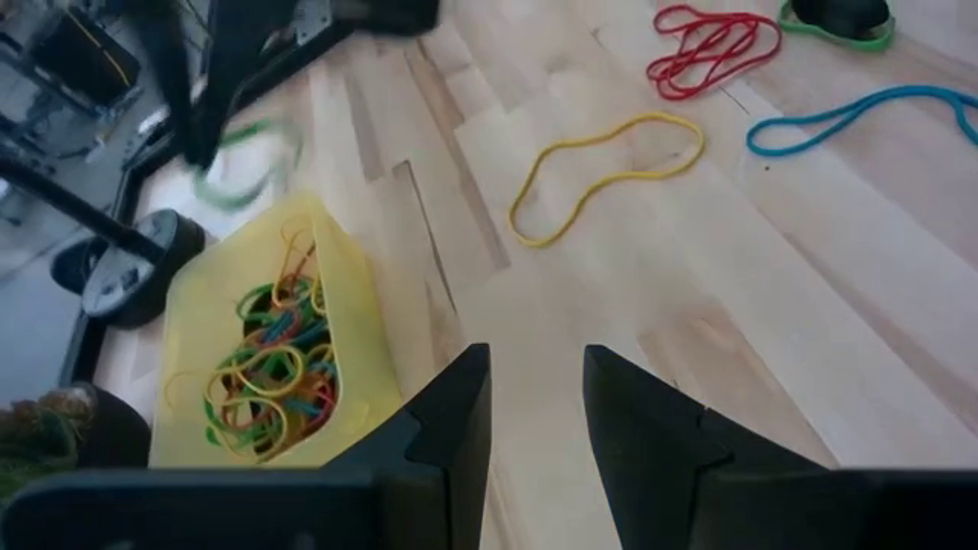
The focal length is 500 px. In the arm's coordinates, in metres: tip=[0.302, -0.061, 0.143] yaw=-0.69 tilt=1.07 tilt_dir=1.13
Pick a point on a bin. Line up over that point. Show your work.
Bin: at (350, 268)
Where the gripper would land: (653, 509)
Error right in the picture ≈ -0.159 m
Error up in the picture ≈ 0.157 m
Picture right, in the arm's axes = (cos(yaw), sin(yaw)) = (cos(-0.69), sin(-0.69)) = (0.771, -0.637)
Picture up, in the arm's axes = (-sin(yaw), cos(yaw)) = (0.637, 0.771)
Move = error right × picture right + error up × picture up = -0.159 × (0.771, -0.637) + 0.157 × (0.637, 0.771) = (-0.023, 0.222) m
Target = tip + move = (0.302, -0.061) + (-0.023, 0.222) = (0.279, 0.161) m
Distance to move = √((-0.023)² + 0.222²) = 0.223 m
Already lined up (within 0.02 m)? 0.223 ≥ 0.02, so no
